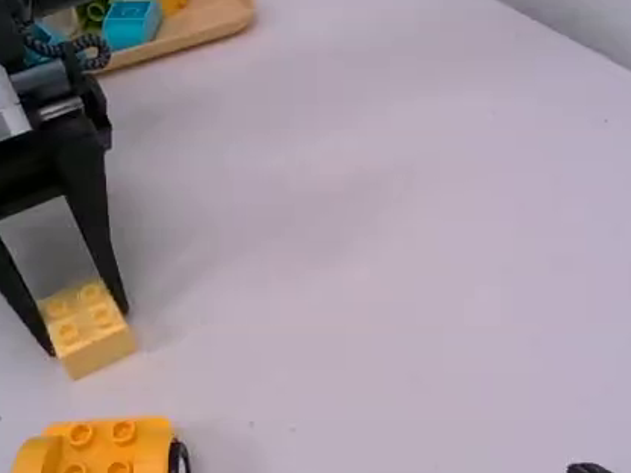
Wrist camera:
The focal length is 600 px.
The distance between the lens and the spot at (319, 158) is 36.4 centimeters.
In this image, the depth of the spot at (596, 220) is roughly 32.3 centimeters.
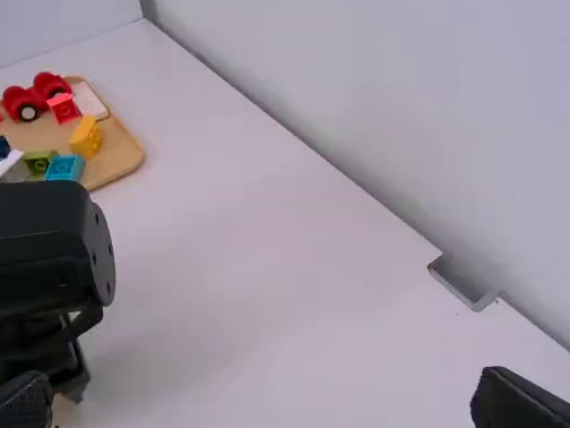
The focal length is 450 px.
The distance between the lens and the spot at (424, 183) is 48.0 centimeters.
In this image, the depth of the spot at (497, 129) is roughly 38.2 centimeters.
